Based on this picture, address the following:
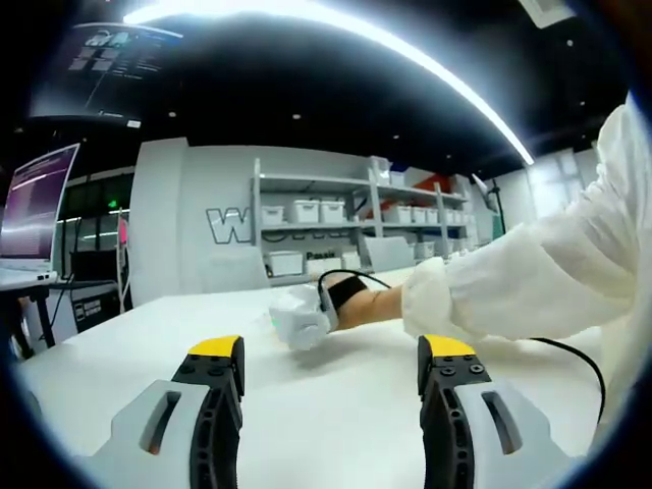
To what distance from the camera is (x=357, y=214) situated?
3355 millimetres

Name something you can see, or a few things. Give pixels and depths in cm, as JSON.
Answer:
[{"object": "wall lettering", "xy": [229, 224], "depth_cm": 264.4}, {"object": "shelf bins", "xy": [304, 212], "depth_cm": 235.4}]

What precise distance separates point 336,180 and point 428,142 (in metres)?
1.94

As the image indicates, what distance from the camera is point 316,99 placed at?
6.999 feet

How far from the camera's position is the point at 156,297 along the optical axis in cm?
192.9

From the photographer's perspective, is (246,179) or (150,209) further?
(246,179)

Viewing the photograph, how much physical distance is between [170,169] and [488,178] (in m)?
6.71

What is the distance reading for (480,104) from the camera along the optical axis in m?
1.73

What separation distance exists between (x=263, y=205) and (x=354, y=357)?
106.70 inches

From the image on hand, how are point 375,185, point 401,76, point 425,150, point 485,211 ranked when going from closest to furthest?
point 401,76 → point 375,185 → point 425,150 → point 485,211

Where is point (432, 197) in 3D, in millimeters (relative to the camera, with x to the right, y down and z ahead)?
(1729, -775, 3289)

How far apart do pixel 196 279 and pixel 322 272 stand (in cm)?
164.6

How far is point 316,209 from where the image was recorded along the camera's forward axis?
2.41 meters

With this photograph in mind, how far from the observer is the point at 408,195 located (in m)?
3.21

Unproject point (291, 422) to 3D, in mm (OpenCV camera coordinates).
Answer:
(-33, 158, 140)

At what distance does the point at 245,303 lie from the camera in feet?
2.31

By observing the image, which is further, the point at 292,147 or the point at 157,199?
the point at 292,147

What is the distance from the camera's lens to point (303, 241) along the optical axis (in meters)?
3.00
